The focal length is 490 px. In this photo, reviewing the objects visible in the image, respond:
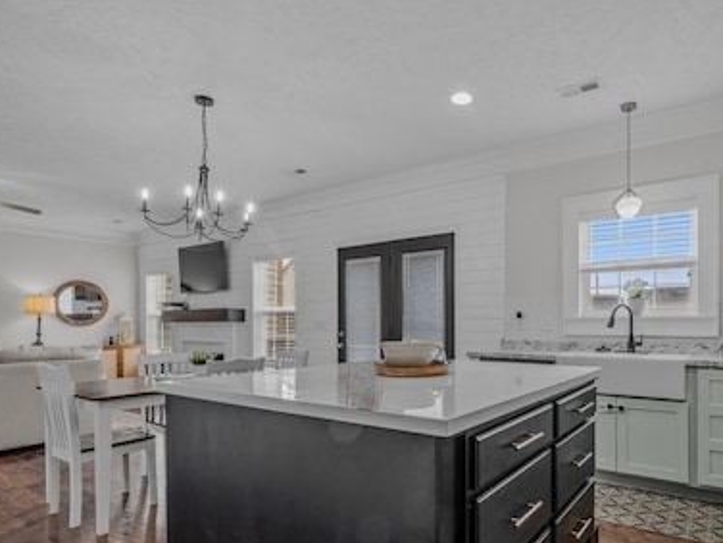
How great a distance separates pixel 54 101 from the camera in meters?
3.99

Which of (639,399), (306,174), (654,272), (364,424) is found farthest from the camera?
(306,174)

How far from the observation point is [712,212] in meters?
3.19

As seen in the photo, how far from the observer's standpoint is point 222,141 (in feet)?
15.4

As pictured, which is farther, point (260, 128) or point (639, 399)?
point (260, 128)

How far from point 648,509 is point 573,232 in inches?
87.1

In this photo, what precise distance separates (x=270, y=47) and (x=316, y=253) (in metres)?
3.41

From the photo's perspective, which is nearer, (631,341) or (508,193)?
(631,341)

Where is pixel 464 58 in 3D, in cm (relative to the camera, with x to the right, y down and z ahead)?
(65, -127, 300)

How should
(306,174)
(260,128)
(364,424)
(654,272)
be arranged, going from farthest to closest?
(306,174) → (260,128) → (654,272) → (364,424)

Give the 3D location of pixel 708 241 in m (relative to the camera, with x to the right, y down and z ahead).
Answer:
(2.54, -0.23, 3.19)

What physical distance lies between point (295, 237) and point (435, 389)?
5.15 meters

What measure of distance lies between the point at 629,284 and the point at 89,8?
3723 millimetres

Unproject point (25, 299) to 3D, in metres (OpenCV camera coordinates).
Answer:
(-4.84, 0.48, 8.29)

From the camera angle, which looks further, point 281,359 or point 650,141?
point 281,359

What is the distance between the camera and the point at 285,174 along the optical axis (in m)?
5.63

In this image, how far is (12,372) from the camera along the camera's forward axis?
4872 mm

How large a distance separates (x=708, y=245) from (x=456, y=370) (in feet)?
7.90

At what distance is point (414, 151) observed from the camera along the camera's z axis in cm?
470

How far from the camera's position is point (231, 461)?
5.64 feet

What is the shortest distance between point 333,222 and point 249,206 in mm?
2193

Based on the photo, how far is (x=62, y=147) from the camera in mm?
5017

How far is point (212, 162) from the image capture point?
5.32 m
